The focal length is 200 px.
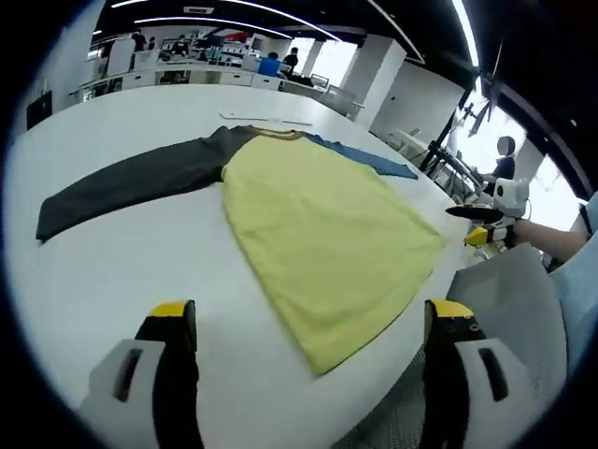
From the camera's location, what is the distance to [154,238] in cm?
15.0

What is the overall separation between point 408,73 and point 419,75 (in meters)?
0.31

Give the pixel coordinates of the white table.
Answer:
(112, 271)

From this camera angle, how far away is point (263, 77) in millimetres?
1938

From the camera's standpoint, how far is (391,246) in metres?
0.27

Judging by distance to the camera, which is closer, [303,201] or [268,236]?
[268,236]

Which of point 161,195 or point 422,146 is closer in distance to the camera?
point 161,195

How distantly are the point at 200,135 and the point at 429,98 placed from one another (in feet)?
17.90

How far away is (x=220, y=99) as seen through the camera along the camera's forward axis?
1.781ft

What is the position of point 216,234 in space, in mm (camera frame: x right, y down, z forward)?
(-93, 15, 185)

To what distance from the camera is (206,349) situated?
10.7 centimetres

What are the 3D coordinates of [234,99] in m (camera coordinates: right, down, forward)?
(-0.265, -0.430, 0.578)

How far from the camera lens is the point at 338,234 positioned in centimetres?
24.7

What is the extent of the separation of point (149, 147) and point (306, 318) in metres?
0.35

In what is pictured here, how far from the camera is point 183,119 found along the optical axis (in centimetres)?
35.2

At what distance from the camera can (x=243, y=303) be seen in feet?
0.48

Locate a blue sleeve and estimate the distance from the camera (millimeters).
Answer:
(369, 157), 546 millimeters

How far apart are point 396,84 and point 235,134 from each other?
569.5 cm

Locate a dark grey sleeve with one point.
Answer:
[131,187]

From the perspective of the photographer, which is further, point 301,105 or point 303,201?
point 301,105
